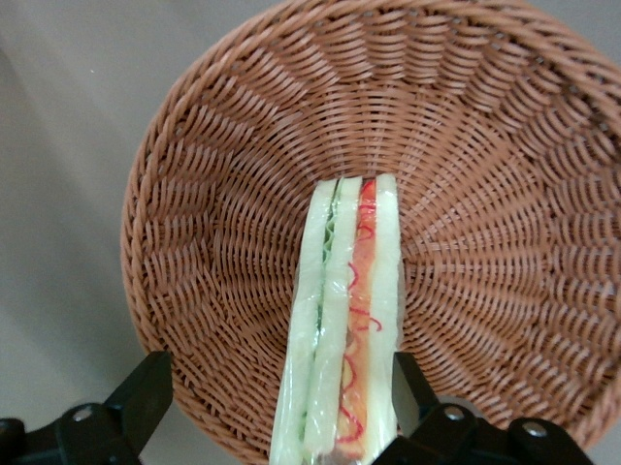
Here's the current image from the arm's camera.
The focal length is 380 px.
### Depth estimate for the point at (335, 227), please.
7.9 inches

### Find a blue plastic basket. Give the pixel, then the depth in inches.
not in the image

### Looking at this photo, what's the depth of the basket at pixel (244, 145)?
9.5 inches

